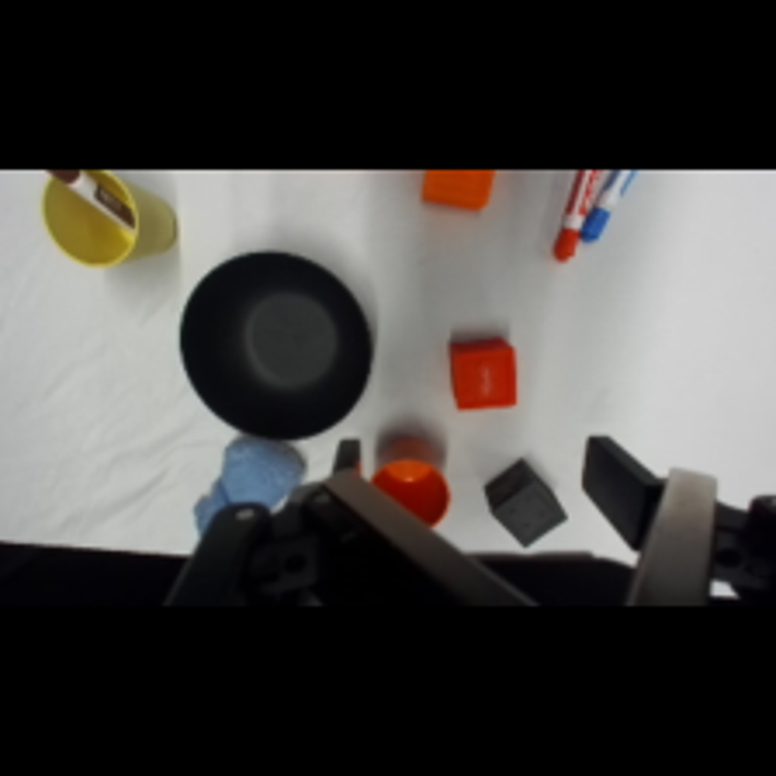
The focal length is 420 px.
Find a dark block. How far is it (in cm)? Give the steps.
Position in the image: (524, 500)
Opposite edges: (502, 476), (545, 530)
Apparent span = sqrt((545 - 502)^2 + (530 - 476)^2) = 69 px
Physical span ≈ 7.0 cm
Distance from the camera = focal length * physical span / apparent span = 420 * 7.0 / 69 = 42.6 cm
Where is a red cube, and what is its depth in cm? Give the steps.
Position in the image: (483, 372)
Opposite edges: (452, 370), (514, 370)
Apparent span = 514 - 452 = 62 px
Physical span ≈ 5.8 cm
Distance from the camera = focal length * physical span / apparent span = 420 * 5.8 / 62 = 39.3 cm
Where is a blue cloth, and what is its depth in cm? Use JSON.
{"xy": [251, 476], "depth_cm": 43.5}
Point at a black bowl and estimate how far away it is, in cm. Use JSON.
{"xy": [278, 344], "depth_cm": 44.4}
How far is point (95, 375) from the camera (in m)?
0.46
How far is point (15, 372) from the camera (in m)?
0.47
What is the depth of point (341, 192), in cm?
40.3
